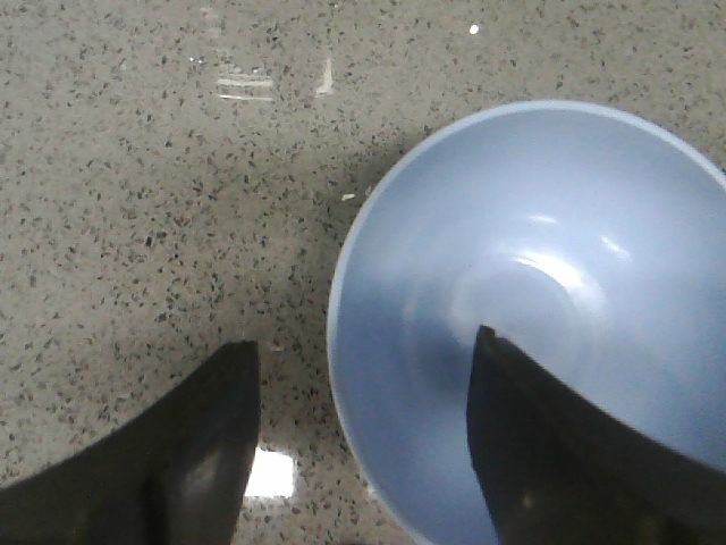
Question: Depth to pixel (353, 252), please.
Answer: about 15.7 cm

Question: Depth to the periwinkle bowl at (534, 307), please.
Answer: about 21.2 cm

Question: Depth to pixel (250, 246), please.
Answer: about 21.0 cm

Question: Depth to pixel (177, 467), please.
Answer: about 7.8 cm

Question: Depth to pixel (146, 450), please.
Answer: about 7.5 cm

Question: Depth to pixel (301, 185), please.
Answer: about 21.5 cm

